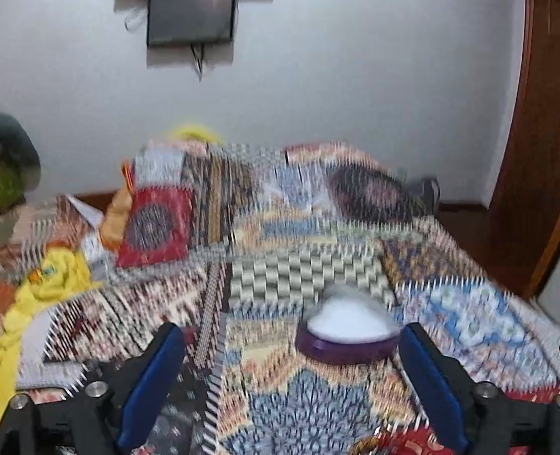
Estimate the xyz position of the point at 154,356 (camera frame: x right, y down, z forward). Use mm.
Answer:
(-40, 40, 84)

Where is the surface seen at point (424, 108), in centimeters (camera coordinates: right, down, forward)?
(85.3, -72.2, 158.7)

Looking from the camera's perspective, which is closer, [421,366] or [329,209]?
[421,366]

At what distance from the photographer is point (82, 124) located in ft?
4.19

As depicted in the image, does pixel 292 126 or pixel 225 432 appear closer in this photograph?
pixel 225 432

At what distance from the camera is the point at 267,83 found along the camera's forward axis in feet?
4.58

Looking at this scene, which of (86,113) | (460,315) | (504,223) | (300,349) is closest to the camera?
(300,349)

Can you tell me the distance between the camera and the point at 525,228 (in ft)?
5.04

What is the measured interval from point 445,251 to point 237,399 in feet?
1.40

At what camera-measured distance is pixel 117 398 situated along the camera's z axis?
6.3 cm

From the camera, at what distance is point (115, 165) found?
1.43 meters

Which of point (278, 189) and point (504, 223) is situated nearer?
point (278, 189)

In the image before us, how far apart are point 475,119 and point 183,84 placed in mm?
1808

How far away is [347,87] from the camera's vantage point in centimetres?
146.6

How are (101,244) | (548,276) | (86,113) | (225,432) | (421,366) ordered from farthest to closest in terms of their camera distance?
(86,113), (548,276), (101,244), (225,432), (421,366)

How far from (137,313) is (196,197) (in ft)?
1.29

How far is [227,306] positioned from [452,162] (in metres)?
1.99

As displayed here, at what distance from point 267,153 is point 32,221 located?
0.85 m

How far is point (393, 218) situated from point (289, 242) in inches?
15.59

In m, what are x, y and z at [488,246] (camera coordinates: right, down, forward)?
(1.383, 0.111, 1.698)

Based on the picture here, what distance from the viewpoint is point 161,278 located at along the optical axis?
360 millimetres

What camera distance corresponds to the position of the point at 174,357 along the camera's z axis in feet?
0.31

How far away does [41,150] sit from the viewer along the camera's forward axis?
4.152 feet
